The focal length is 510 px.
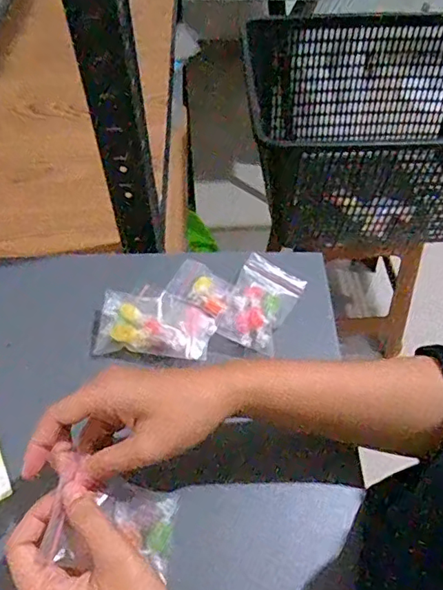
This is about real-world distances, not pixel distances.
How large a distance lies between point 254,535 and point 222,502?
31 mm

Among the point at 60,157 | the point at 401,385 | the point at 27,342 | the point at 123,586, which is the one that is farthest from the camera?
the point at 60,157

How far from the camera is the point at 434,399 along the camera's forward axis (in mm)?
333

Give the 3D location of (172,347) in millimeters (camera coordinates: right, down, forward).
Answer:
(-40, 43, 427)

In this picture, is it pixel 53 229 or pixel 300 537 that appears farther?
pixel 53 229

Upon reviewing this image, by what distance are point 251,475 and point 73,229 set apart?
35.3 cm

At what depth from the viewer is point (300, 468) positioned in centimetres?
38.2

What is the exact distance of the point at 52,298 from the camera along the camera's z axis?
1.615ft

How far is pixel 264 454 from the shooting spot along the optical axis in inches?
15.18

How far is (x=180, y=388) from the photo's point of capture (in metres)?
0.314

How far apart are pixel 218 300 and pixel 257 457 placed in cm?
13.9

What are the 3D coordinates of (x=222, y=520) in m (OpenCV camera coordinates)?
(0.001, 0.158, 0.365)

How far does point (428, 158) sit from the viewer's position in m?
0.839

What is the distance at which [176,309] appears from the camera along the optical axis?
0.447 meters

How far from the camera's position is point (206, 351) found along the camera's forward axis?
16.92 inches

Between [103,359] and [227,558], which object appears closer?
[227,558]

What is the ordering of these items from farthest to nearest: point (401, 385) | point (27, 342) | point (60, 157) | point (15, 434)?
point (60, 157)
point (27, 342)
point (15, 434)
point (401, 385)

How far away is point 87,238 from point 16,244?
8.2cm

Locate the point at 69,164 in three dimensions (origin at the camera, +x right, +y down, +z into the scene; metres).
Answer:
(-0.197, -0.169, 0.666)

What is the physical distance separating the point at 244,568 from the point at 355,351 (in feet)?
3.865

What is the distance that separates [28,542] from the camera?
297mm

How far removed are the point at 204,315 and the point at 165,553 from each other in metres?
0.186

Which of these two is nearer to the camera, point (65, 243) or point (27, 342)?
point (27, 342)
